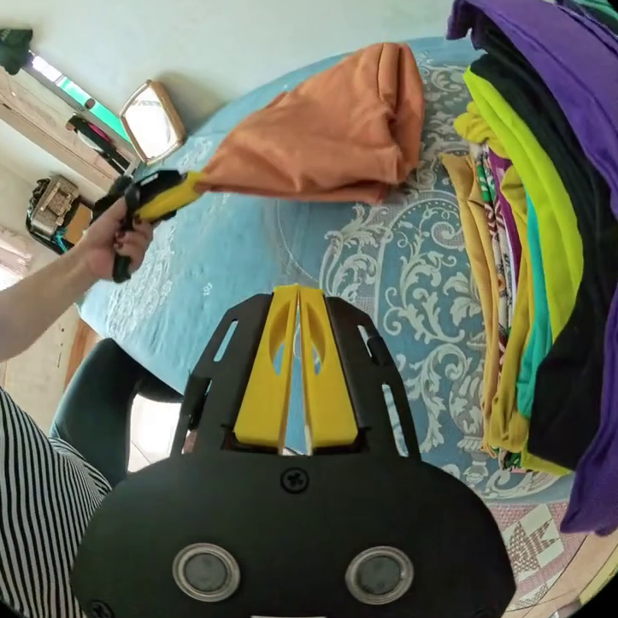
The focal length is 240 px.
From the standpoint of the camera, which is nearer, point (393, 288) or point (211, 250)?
point (393, 288)

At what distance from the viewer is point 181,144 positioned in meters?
0.96

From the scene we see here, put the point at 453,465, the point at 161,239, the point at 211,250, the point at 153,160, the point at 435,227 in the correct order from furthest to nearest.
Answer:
1. the point at 153,160
2. the point at 161,239
3. the point at 211,250
4. the point at 435,227
5. the point at 453,465

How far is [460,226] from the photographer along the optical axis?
0.27 m

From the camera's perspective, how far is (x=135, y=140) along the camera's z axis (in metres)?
1.00

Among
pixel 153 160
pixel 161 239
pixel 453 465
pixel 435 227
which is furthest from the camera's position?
pixel 153 160

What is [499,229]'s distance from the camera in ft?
0.67

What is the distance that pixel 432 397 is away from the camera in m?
0.23

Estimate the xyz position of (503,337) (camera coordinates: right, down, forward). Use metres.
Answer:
(0.185, 0.029, 0.185)

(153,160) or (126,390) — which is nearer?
(126,390)

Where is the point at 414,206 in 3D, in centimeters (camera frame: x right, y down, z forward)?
(15.3, -14.5, 30.7)

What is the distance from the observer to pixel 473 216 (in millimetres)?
240

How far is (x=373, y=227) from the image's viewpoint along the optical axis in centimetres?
32.8

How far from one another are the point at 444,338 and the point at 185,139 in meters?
1.41

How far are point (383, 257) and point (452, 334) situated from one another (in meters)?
0.13

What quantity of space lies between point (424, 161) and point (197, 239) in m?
0.52

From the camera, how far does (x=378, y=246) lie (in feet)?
1.04

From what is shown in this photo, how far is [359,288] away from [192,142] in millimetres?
1145

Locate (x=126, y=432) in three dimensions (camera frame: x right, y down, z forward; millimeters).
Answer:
(-489, 346, 484)

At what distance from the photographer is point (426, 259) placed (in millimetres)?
278

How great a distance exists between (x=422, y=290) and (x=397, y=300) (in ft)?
0.11

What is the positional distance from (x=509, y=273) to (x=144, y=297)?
78.5cm

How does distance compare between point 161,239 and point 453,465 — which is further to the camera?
point 161,239
